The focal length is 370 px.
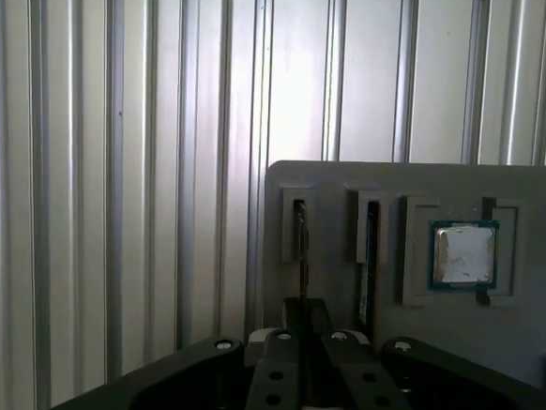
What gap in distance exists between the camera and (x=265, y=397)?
0.08 m

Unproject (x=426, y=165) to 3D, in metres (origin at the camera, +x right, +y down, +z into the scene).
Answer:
(0.081, -0.021, 0.196)

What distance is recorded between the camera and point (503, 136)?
204 millimetres

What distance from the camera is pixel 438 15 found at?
199mm

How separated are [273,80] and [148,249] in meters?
0.12

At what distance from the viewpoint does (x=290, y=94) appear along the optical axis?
0.20 meters

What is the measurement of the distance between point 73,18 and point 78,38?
11mm

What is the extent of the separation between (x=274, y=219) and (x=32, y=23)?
0.540 ft

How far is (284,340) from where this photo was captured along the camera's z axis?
113 mm

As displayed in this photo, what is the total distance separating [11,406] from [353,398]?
226 millimetres

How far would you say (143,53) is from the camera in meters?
0.20

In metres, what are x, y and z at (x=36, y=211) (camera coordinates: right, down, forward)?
(-0.130, 0.004, 0.203)

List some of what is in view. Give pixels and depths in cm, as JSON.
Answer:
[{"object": "grey holder", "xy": [426, 180], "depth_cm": 19.5}, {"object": "square silver processor chip", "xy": [463, 253], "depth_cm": 18.8}, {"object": "ram", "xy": [299, 247], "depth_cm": 18.6}]

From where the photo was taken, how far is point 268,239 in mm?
198

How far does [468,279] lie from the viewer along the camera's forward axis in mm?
189
